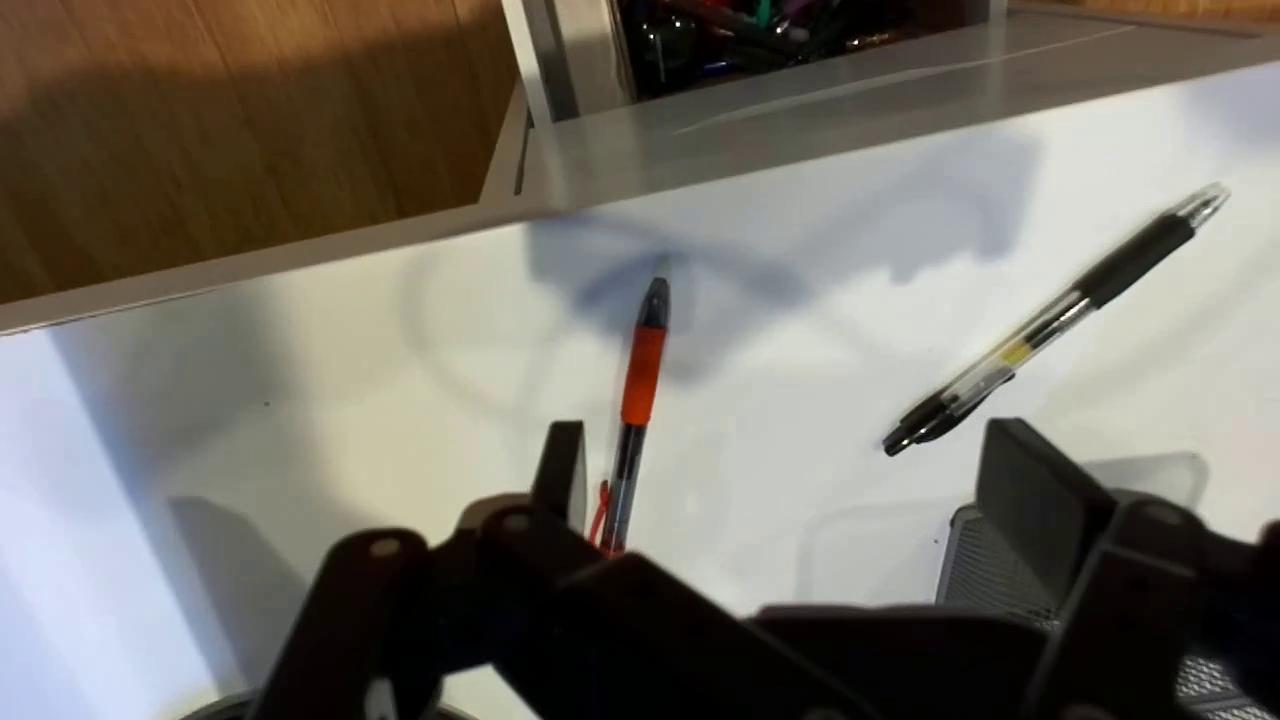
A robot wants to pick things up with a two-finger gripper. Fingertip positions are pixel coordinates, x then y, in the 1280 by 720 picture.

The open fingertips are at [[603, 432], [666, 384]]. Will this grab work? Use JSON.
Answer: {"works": false, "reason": "slips"}

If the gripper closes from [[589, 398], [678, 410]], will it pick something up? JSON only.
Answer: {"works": true}

